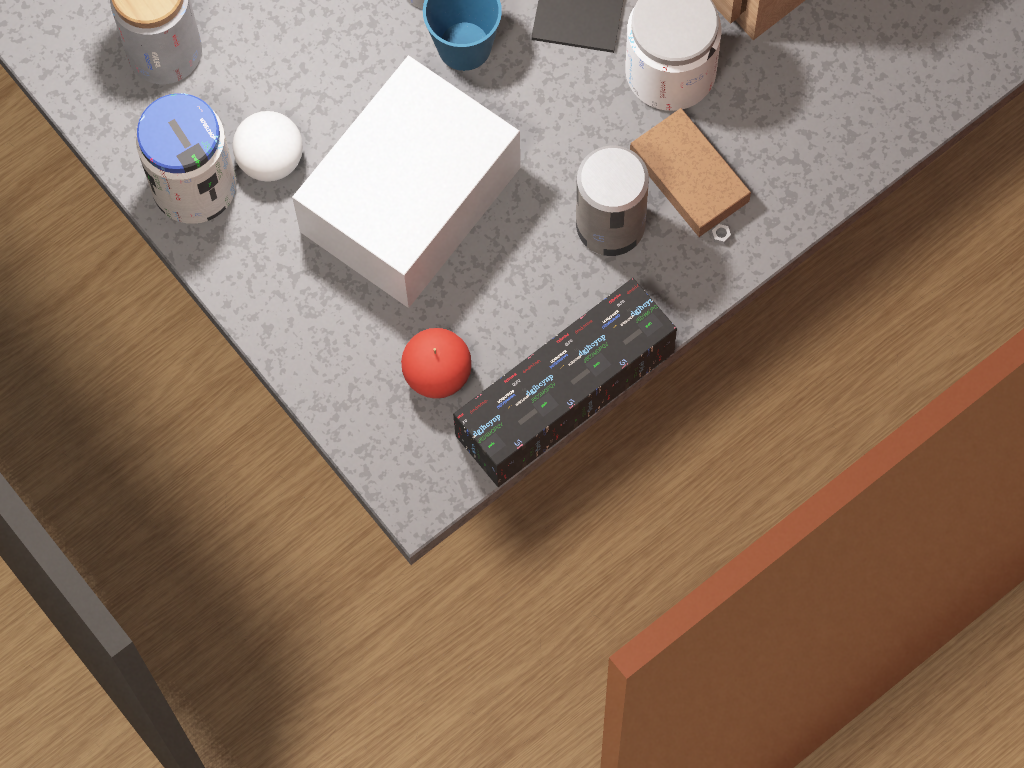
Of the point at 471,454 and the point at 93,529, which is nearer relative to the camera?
the point at 471,454

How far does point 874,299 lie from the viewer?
11.570 ft

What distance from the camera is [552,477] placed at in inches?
136.36

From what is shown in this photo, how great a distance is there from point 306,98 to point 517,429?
1.376ft

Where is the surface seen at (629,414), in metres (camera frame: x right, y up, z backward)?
(0.137, -0.035, -3.486)

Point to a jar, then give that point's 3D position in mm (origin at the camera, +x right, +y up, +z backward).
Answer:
(672,51), at (149, 309, -2790)

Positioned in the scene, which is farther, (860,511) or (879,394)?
(879,394)

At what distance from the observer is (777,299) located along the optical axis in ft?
11.575

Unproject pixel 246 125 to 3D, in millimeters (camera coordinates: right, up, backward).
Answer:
(-251, 244, -2833)

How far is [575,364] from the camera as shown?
107.99 inches

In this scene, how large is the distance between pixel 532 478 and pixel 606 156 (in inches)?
30.81

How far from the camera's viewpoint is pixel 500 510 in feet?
11.326

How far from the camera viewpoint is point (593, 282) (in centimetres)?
284.3

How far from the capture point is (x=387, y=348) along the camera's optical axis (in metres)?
2.825

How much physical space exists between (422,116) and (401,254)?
0.139m

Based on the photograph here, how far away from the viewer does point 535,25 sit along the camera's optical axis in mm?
2920

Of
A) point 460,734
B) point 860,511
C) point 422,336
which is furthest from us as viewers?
point 460,734

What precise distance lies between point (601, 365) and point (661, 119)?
0.289m
